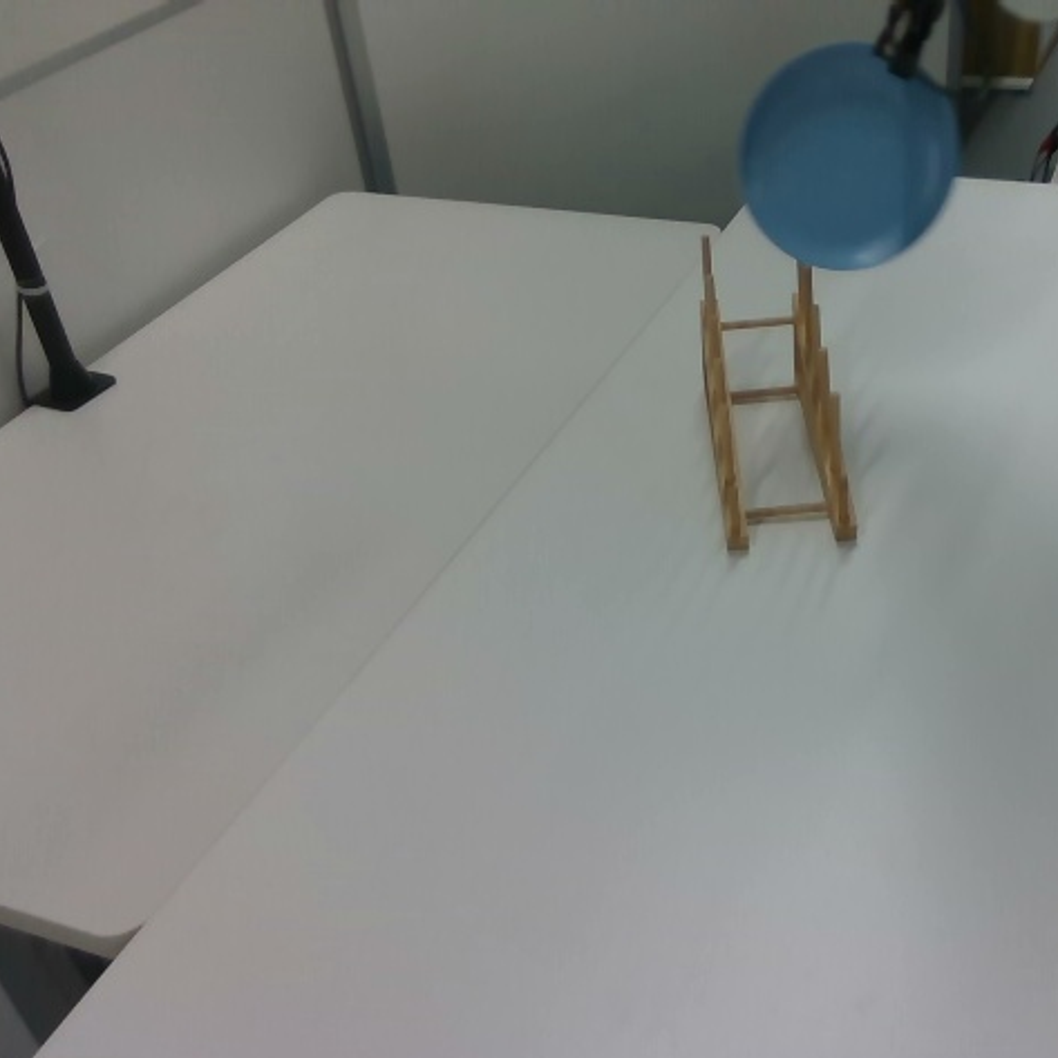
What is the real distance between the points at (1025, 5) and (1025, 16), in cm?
1.3
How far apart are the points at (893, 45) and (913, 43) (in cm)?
5.2
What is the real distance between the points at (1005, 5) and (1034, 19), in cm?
2.2
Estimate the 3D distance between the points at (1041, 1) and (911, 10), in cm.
20.8
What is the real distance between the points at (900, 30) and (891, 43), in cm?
1.2
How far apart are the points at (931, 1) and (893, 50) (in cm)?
5.1
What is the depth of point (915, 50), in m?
1.174
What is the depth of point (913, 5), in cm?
109.6
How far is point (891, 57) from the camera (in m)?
1.126
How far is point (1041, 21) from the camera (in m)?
0.934
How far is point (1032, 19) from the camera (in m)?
0.934
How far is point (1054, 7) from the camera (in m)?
0.916
